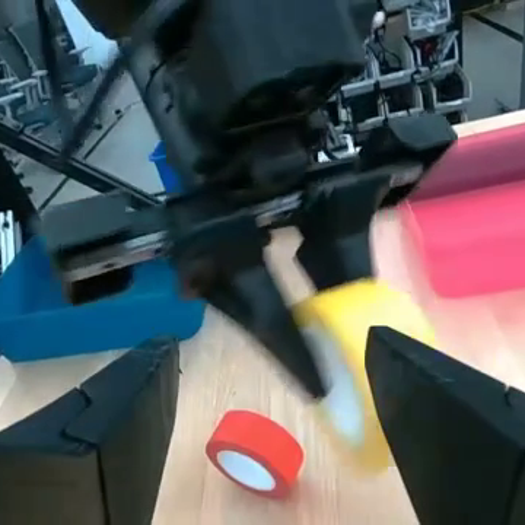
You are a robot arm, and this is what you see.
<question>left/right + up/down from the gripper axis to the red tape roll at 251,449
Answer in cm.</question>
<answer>0.4 right; 15.1 down</answer>
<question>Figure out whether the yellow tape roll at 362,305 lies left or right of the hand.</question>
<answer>right</answer>
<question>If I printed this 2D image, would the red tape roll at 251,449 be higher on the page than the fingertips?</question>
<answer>no</answer>
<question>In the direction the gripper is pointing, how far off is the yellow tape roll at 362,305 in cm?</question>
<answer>4.6</answer>
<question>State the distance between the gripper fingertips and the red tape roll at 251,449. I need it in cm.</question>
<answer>20.3</answer>
